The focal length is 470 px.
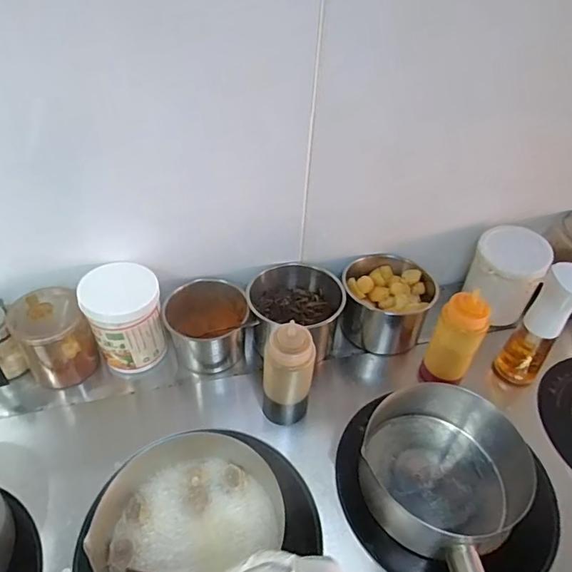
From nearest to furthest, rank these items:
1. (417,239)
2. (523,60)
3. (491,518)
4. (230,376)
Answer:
(491,518) < (230,376) < (417,239) < (523,60)

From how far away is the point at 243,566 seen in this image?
34.7 cm

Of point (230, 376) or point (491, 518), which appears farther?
point (230, 376)

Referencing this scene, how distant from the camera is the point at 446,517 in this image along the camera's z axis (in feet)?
2.028

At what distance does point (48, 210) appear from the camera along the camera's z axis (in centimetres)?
112.0

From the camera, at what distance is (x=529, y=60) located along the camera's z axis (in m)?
1.353

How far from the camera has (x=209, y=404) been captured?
854mm

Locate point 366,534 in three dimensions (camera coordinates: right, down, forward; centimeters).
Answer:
(10.4, 31.9, 60.0)

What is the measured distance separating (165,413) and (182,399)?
42mm

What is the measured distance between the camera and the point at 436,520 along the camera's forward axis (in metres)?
0.614

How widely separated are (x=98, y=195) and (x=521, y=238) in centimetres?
93.4

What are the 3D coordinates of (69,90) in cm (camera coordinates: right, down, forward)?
(-48.8, -44.0, 105.2)

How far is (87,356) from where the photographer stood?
75.6 cm

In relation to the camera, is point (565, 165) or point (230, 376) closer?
point (230, 376)

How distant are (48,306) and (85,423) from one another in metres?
0.265

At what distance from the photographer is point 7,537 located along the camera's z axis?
1.855ft

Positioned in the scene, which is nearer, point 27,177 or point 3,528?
point 3,528

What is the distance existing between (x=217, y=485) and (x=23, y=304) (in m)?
0.396

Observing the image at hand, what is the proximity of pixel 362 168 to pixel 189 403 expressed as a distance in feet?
1.849

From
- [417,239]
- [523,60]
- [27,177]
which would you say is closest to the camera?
[417,239]

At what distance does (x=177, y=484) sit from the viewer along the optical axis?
0.611 meters

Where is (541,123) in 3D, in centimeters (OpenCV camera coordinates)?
(74.8, -47.7, 136.6)

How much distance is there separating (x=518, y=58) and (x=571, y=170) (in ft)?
1.144
